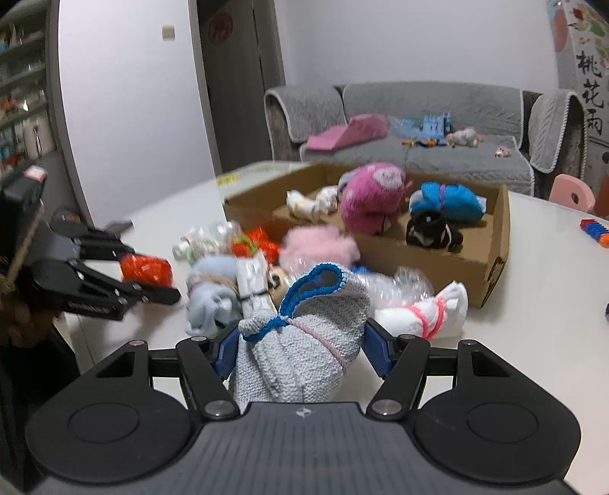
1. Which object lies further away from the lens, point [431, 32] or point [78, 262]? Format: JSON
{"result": "point [431, 32]"}
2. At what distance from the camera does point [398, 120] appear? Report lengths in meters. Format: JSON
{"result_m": 1.343}
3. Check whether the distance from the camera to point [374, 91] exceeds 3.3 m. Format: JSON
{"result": false}
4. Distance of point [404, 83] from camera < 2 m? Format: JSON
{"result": true}
